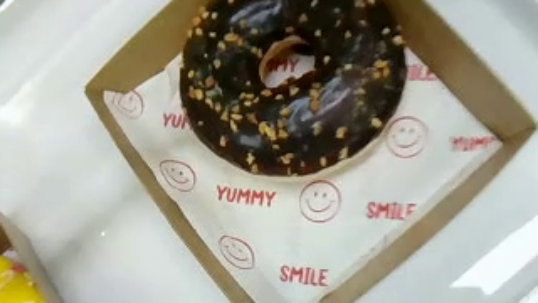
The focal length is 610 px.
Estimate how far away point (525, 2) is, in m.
0.24
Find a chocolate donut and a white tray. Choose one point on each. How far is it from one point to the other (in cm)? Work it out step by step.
Chocolate donut: at (298, 127), depth: about 22.0 cm
White tray: at (7, 133), depth: about 28.5 cm
Gap in the image plane: about 15.9 cm
Depth gap = 28.5 - 22.0 = 6.5 cm
Total distance = sqrt(gap in the image plane^2 + depth gap^2) = sqrt(15.9^2 + 6.5^2) = 17.2 cm
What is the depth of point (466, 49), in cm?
22.6
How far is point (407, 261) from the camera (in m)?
0.25
